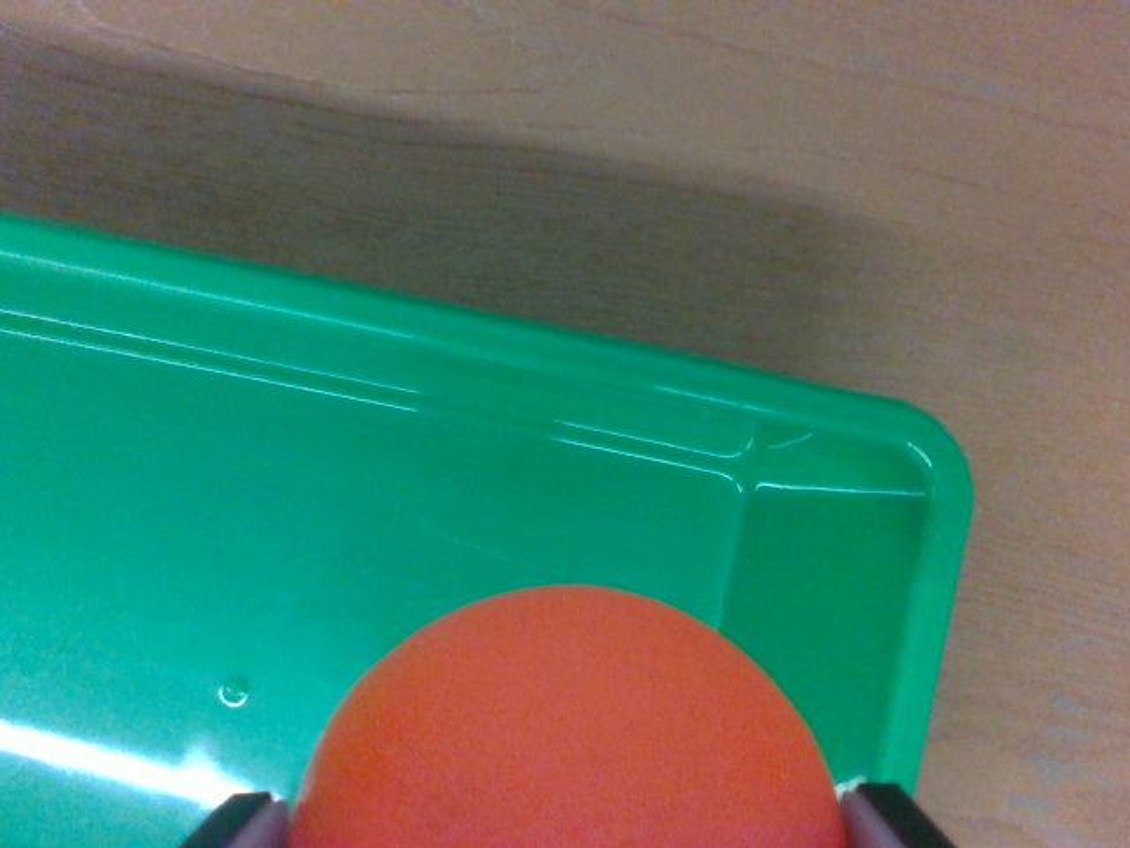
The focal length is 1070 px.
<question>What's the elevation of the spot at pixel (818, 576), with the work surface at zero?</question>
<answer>7.7 cm</answer>
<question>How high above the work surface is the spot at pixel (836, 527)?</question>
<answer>8.3 cm</answer>
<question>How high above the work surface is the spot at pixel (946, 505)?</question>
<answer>13.1 cm</answer>
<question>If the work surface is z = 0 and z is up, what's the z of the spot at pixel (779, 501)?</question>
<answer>3.4 cm</answer>
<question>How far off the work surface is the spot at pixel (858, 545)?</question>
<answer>9.9 cm</answer>
